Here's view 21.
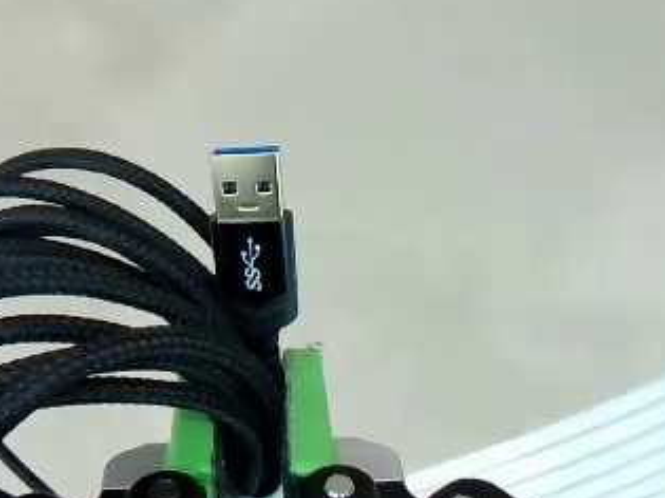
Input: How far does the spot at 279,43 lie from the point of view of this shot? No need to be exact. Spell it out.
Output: thirty centimetres
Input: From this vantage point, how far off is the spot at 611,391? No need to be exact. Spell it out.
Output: forty centimetres
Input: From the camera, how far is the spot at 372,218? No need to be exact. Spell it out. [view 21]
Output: thirty-four centimetres
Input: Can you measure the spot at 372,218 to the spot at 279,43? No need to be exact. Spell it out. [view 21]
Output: nine centimetres
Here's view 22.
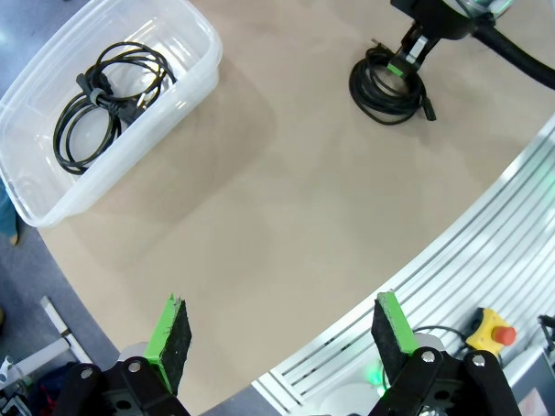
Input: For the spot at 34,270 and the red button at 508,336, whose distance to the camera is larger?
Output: the spot at 34,270
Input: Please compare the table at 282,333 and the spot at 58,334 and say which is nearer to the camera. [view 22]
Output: the table at 282,333
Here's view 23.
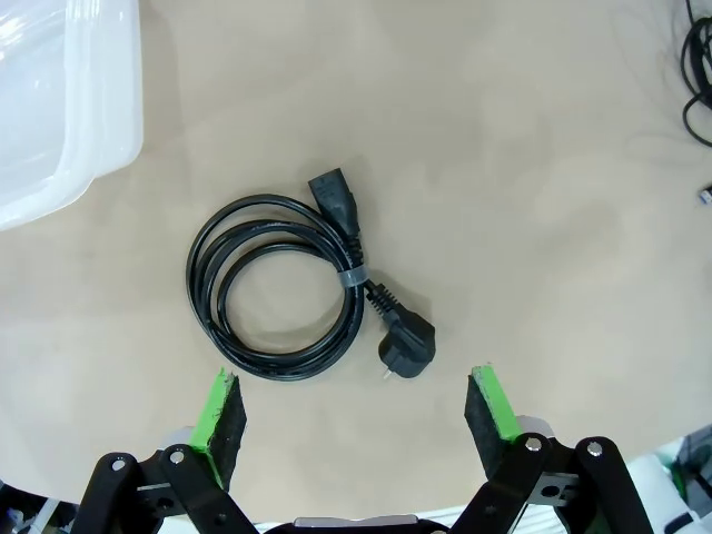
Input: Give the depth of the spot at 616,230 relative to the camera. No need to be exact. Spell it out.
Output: twenty-nine centimetres
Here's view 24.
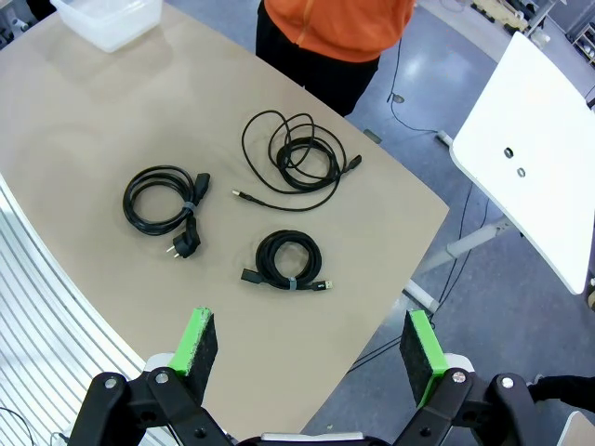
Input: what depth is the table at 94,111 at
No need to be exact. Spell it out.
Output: fifty-eight centimetres
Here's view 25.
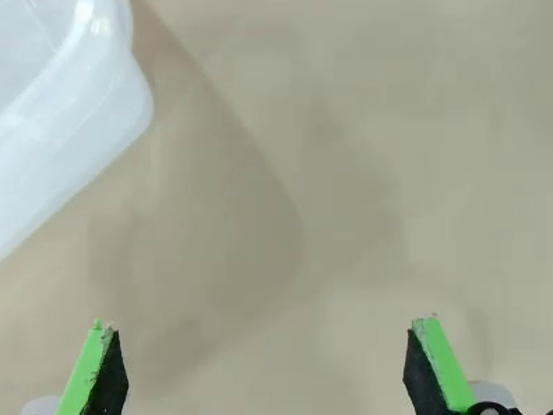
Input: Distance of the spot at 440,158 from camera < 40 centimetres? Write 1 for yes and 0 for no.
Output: 1
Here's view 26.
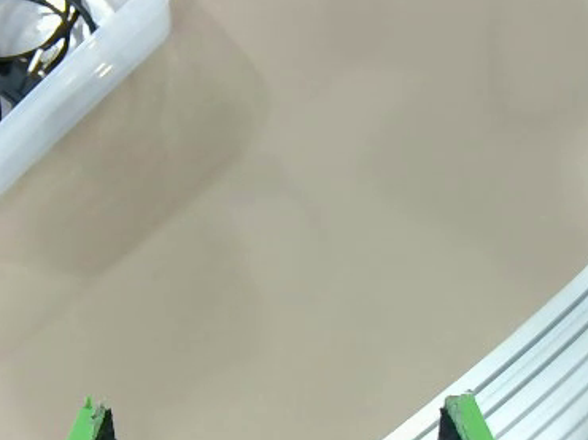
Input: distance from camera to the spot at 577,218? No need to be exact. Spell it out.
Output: forty-five centimetres
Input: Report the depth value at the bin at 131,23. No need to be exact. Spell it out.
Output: thirty-four centimetres
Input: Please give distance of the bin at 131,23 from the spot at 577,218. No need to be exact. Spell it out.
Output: thirty-eight centimetres
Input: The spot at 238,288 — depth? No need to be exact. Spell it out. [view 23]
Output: twenty-nine centimetres
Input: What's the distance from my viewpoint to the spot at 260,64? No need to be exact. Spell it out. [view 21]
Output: thirty centimetres
